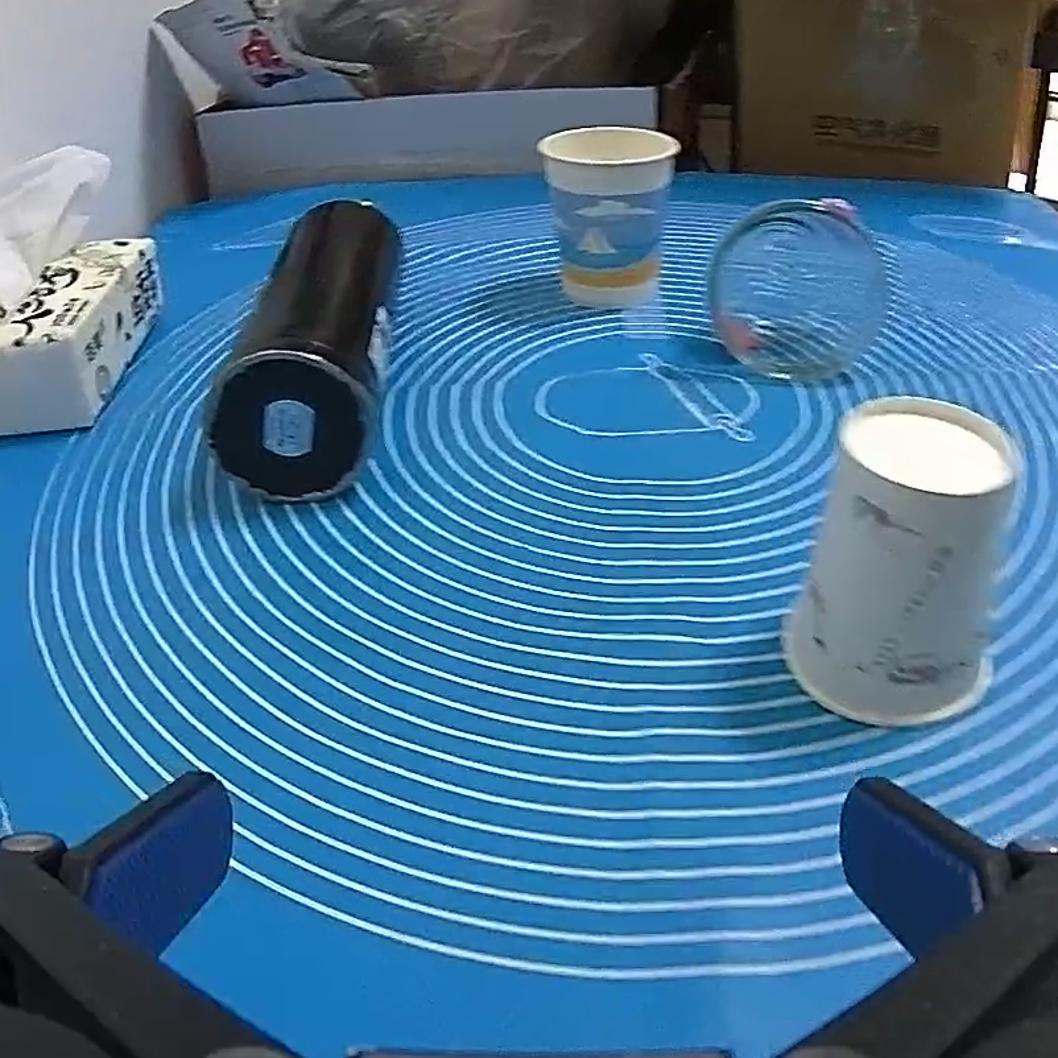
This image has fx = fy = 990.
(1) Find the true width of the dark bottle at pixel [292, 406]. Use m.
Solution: 0.059
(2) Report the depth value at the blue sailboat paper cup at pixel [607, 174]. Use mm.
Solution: 461
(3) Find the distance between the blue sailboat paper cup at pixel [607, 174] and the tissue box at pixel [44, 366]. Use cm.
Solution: 28.8
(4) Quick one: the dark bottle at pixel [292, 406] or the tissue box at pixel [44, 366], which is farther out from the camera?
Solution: tissue box
